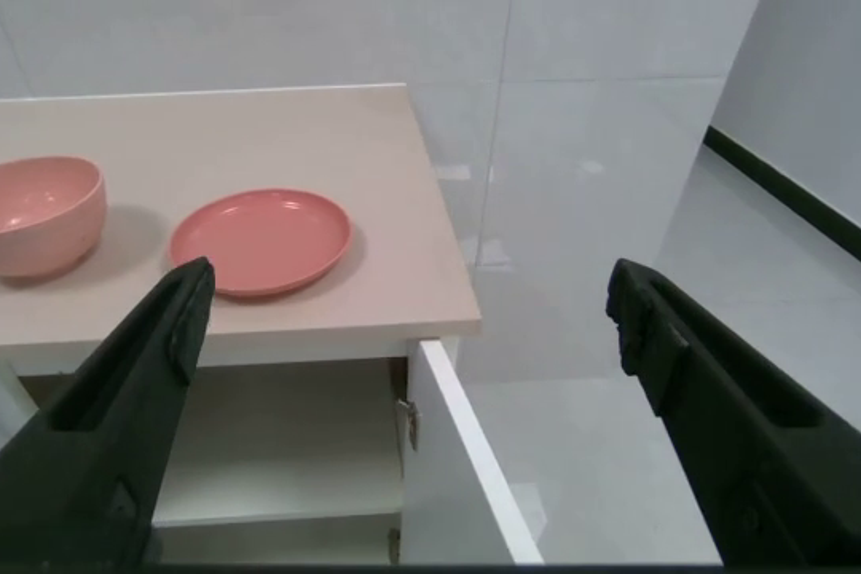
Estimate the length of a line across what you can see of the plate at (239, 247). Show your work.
Real size ≈ 16.8 cm
Opposite edges: (170, 257), (353, 231)
Size in the image = sqrt((353 - 170)^2 + (257 - 231)^2) = 185 px
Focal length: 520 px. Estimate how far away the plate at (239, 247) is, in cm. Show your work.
Depth = focal length * real size / size in the image = 520 * 16.8 / 185 = 47.2 cm
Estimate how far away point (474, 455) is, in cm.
35.0
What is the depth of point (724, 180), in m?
1.90
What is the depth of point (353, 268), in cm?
46.9
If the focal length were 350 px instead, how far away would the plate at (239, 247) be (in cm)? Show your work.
Depth = focal length * real size / size in the image = 350 * 16.8 / 185 = 31.8 cm
